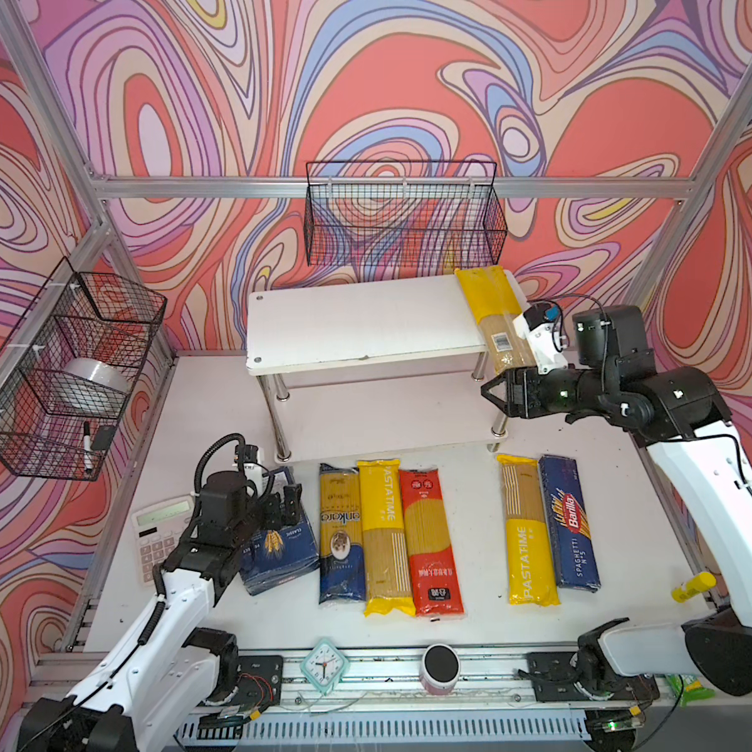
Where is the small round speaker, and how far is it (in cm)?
(440, 662), 72.1 cm
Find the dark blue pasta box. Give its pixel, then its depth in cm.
(281, 553), 82.0 cm
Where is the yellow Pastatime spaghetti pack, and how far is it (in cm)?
(386, 574), 83.6 cm
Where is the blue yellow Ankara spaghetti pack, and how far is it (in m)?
(341, 556), 0.860 m
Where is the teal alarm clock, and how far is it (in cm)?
(324, 665), 74.3 cm
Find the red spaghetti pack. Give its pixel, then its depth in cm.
(437, 593), 81.7 cm
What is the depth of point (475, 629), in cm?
82.1
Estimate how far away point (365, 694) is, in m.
0.740
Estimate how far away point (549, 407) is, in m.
0.594
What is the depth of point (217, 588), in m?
0.595
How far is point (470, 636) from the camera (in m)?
0.803
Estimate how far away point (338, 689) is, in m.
0.744
